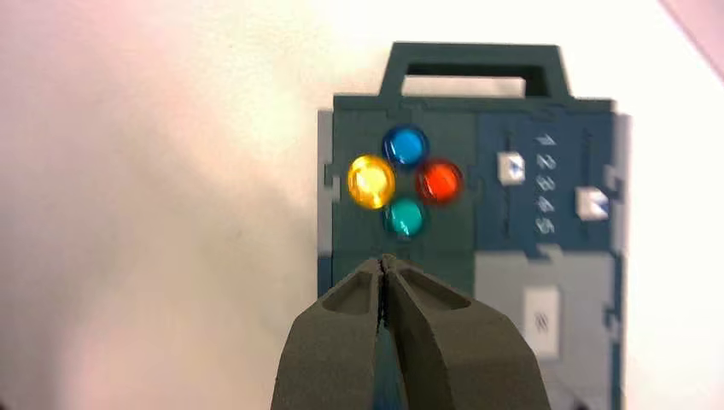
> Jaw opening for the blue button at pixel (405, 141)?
3.0 centimeters
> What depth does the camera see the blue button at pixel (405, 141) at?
24.5 centimeters
